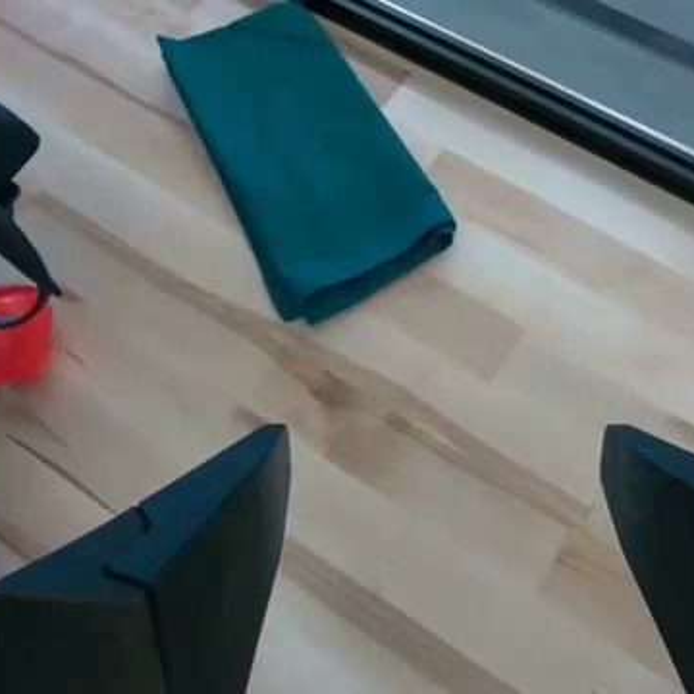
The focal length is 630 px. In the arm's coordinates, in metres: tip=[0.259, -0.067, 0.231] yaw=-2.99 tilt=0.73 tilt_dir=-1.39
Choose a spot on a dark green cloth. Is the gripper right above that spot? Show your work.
Dark green cloth: pixel (340, 209)
Going straight down, the gripper lands at: (434, 547)
Error right in the image ~ -0.058 m
Error up in the image ~ 0.204 m
Image right, in the arm's axes = (cos(yaw), sin(yaw)) = (cos(-2.99), sin(-2.99)) = (-0.989, -0.151)
Image up, in the arm's axes = (-sin(yaw), cos(yaw)) = (0.151, -0.989)
Move = error right * image right + error up * image up = -0.058 * (-0.989, -0.151) + 0.204 * (0.151, -0.989) = (0.088, -0.193) m
Target = tip + move = (0.259, -0.067) + (0.088, -0.193) = (0.347, -0.260) m
Length of the move = sqrt(0.088**2 + (-0.193)**2) = 0.212 m
Lined up (within 0.02 m)? 0.212 >= 0.02, so no
